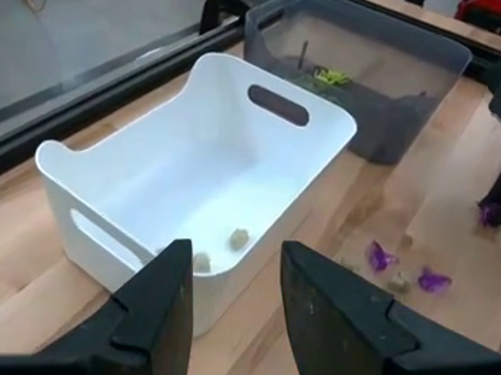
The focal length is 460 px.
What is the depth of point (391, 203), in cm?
39.1
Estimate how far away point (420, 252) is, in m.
0.355
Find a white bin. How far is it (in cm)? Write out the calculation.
Pixel: (200, 183)
Opposite edges: (90, 276), (270, 72)
Size in pixels = sqrt((270 - 90)**2 + (276 - 72)**2) = 272 px
True size ~ 20.5 cm
Distance from the camera = focal length * true size / size in pixels = 460 * 20.5 / 272 = 34.7 cm
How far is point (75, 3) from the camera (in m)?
2.476
